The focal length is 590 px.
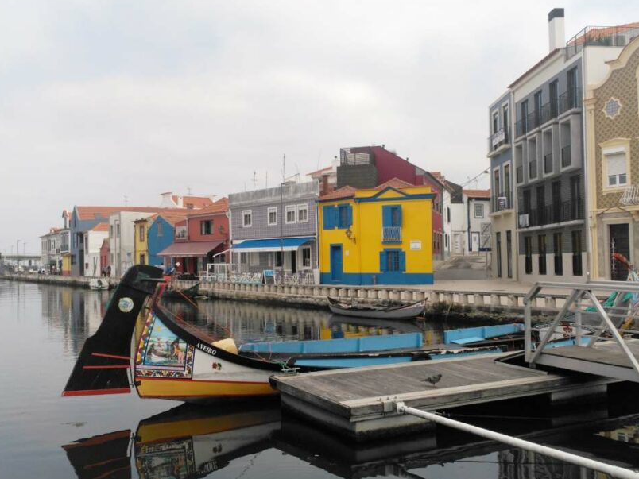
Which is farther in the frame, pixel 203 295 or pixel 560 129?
pixel 203 295

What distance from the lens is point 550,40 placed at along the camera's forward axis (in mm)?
34757

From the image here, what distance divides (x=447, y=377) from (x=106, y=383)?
22.1ft

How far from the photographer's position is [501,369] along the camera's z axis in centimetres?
1227

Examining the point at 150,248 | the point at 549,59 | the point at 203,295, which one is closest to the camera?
the point at 549,59

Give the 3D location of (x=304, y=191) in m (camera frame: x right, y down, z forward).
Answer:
(-1.14, -3.51, 43.83)

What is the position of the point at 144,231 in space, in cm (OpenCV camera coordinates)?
(-1891, -84, 6414)

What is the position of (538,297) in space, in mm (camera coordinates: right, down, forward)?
(9653, 2563, 26033)

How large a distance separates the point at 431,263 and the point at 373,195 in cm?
587

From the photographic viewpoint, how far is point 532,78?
34928mm

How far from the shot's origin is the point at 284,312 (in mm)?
35844

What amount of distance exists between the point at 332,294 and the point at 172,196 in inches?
1867

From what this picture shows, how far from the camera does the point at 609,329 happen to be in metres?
9.55

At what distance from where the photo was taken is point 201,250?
173ft

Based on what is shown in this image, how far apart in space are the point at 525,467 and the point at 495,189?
114ft

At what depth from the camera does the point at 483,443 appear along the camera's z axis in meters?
10.2

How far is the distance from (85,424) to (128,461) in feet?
8.56

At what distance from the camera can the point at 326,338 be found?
26015 millimetres

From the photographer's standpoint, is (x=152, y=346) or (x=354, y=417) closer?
(x=354, y=417)

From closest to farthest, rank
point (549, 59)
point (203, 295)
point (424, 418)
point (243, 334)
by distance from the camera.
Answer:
point (424, 418) < point (243, 334) < point (549, 59) < point (203, 295)

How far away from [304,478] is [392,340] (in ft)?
23.4

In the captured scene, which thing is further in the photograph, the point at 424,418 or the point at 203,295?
the point at 203,295

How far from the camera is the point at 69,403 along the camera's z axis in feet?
45.0
